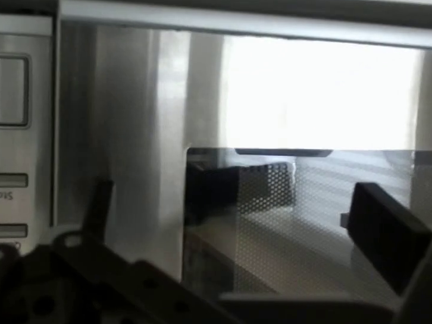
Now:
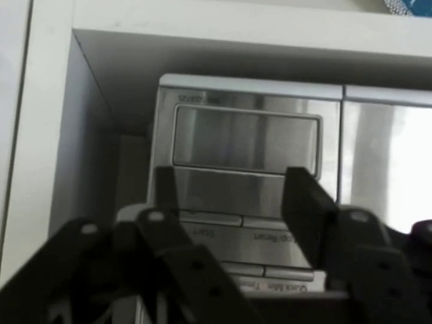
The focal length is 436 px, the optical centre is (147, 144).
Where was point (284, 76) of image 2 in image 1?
[17, 3]
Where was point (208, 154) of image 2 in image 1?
out of view
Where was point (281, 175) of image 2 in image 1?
out of view
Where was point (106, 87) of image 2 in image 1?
out of view
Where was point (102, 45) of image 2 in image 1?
out of view
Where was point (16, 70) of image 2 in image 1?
out of view
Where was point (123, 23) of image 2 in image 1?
out of view
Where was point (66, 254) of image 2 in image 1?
on the gripper
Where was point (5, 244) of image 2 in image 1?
out of view
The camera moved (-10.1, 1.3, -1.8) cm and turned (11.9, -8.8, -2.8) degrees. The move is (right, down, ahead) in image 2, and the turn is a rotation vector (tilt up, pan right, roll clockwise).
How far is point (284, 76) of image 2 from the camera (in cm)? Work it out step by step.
Same point in image 1: (17, 3)
Lens distortion: small
With the camera's turn undone = (17, 3) rotated by (-11.9, 8.8, 2.8) degrees = (96, 97)
Parallax in x = 96 - 284 = -188 px
Pixels from centre = 96 - 147 = -51 px
Depth = (focal length × move right - pixels from centre × move ahead) / parallax = (436 × (-10.1) - (-51) × (-1.8)) / (-188) = (-4403.6 - 91.8) / (-188) = -4495.4 / (-188) = 23.9 cm
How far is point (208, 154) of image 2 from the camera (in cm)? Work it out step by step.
Same point in image 1: out of view, so can't triangulate
Depth ≈ 20.5 cm
